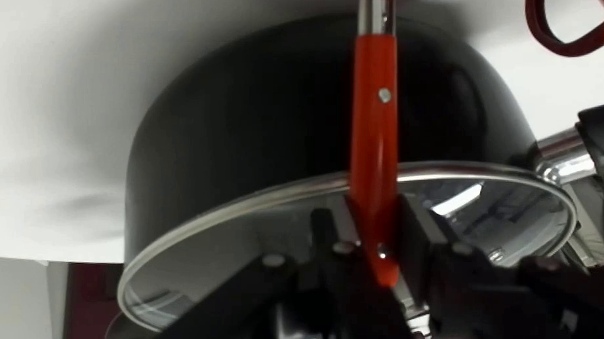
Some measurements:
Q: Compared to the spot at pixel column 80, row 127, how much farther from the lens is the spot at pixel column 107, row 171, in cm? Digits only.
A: 4.4
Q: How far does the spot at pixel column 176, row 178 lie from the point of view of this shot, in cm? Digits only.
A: 20.5
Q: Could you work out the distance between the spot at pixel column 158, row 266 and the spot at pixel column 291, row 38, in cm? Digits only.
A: 12.4
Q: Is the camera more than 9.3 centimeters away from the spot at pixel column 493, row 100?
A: yes
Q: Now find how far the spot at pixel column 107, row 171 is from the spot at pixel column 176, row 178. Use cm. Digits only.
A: 15.0
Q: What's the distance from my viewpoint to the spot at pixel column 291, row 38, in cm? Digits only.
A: 22.4
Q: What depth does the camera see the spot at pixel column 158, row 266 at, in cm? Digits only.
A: 22.4
